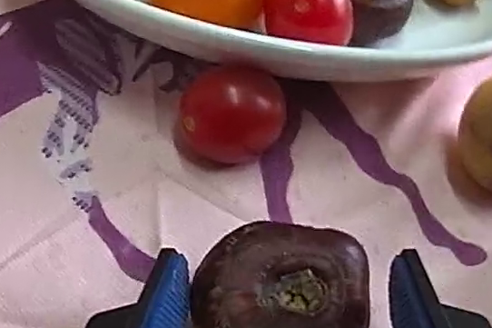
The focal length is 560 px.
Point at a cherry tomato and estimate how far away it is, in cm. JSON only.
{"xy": [233, 109], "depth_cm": 15.3}
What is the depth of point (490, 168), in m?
0.164
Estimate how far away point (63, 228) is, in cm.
14.2
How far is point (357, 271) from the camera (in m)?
0.121
